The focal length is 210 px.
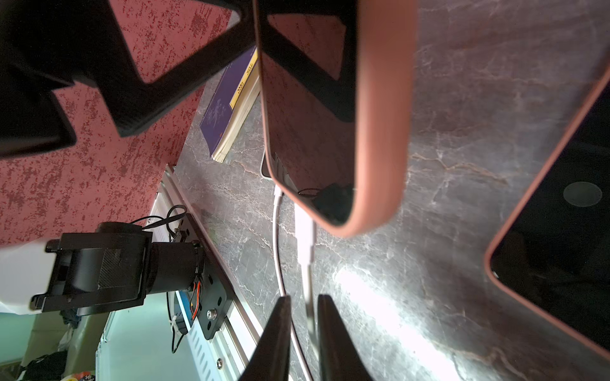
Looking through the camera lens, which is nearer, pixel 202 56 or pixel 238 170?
pixel 202 56

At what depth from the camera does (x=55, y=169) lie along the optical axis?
0.424 m

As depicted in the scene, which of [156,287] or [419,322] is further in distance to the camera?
[156,287]

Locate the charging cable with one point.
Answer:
[309, 280]

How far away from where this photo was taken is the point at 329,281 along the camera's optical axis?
185mm

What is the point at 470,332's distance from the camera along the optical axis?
0.400ft

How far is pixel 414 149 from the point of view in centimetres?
15.9

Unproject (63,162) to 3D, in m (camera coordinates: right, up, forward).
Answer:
(-0.476, 0.046, 0.427)

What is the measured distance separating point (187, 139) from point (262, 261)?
36.3 centimetres

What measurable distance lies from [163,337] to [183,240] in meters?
0.160

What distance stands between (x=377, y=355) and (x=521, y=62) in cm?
19.9

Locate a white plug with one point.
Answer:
(304,228)

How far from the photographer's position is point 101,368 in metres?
0.550

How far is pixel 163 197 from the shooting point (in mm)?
512

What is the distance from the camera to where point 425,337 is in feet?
0.443

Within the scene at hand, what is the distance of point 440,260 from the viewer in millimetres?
137

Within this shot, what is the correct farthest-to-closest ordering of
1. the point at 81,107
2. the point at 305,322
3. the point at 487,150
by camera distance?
1. the point at 81,107
2. the point at 305,322
3. the point at 487,150

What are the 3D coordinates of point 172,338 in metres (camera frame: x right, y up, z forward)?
(-0.208, -0.228, 0.345)

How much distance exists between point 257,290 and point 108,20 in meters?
0.233
